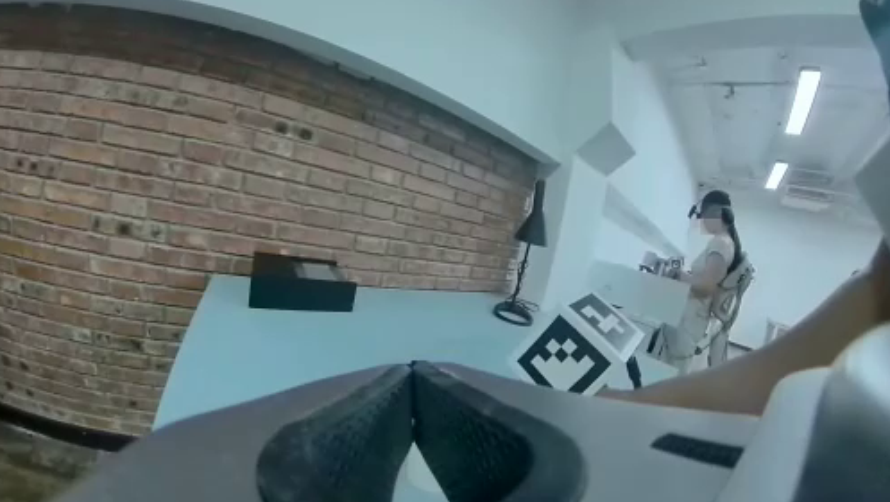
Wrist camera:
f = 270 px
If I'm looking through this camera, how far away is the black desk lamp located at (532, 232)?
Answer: 0.876 m
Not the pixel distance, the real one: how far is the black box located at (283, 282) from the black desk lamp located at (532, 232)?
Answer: 0.776 m
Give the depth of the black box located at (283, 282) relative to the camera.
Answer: 0.574 m
